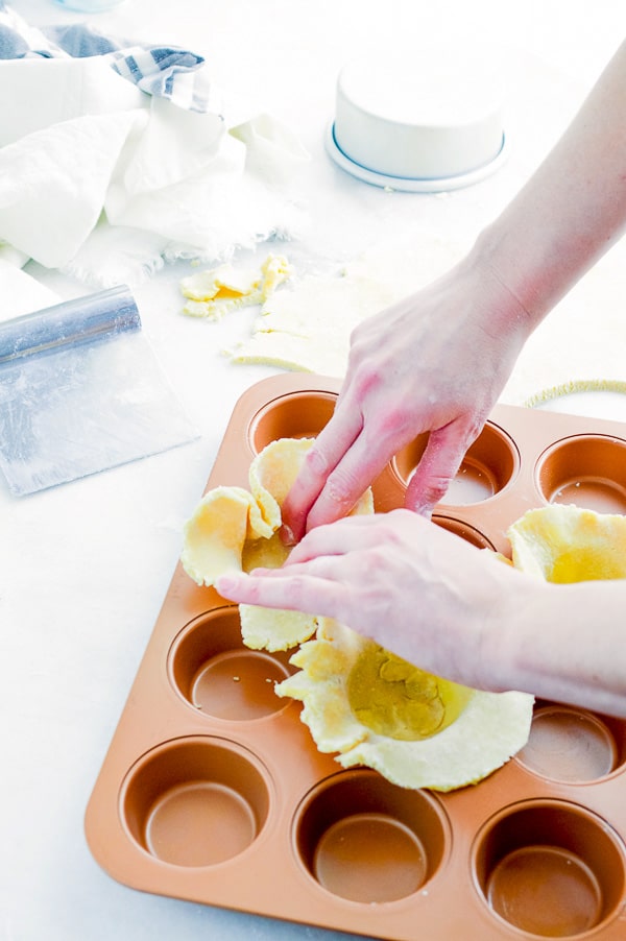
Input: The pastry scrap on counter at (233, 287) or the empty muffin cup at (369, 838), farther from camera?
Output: The pastry scrap on counter
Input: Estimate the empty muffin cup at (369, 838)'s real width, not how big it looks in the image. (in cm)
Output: ~6.8 centimeters
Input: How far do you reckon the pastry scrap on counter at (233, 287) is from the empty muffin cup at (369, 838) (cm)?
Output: ~39.8 centimeters
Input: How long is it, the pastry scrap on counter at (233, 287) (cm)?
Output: ~7.2 centimeters
